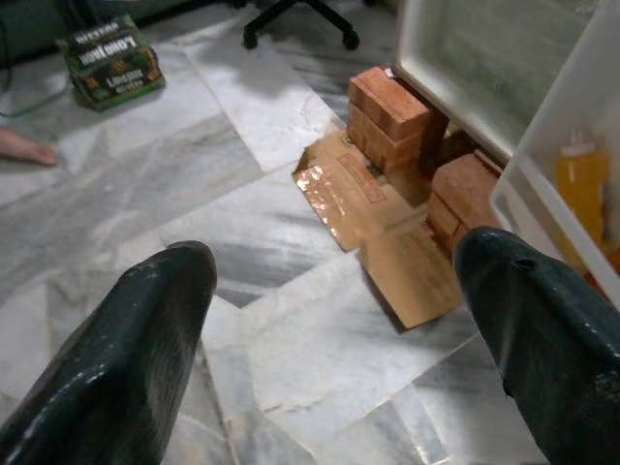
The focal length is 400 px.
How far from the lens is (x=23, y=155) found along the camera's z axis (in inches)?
41.08

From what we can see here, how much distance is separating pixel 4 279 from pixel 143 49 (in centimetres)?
71.0

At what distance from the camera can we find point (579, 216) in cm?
49.8

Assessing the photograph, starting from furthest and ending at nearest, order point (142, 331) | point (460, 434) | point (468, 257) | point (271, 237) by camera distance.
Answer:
point (271, 237) → point (460, 434) → point (468, 257) → point (142, 331)

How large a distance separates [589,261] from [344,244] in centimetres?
49.8

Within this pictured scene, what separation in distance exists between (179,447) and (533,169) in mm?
728

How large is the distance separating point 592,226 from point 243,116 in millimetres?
919

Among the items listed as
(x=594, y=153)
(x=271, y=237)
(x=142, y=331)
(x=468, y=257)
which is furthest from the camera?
(x=271, y=237)

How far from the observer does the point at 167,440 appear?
75 millimetres

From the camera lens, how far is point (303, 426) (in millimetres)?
700

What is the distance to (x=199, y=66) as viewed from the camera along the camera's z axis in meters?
1.291

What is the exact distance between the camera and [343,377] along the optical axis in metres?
0.740

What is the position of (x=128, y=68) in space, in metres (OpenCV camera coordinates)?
(-0.541, -0.481, 1.133)

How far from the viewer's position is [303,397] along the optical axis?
72.5cm

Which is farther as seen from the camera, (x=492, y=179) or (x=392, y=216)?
(x=392, y=216)

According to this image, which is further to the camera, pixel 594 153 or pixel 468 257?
pixel 594 153

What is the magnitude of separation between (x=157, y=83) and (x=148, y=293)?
4.348 ft

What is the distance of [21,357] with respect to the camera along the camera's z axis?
80.3cm

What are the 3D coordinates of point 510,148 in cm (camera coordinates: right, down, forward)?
(36.0, -15.5, 71.7)

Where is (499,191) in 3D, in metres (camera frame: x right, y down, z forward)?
(0.281, -0.063, 0.594)

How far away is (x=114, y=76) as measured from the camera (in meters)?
1.127

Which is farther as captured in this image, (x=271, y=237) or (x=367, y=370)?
(x=271, y=237)

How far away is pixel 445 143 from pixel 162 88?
34.78 inches
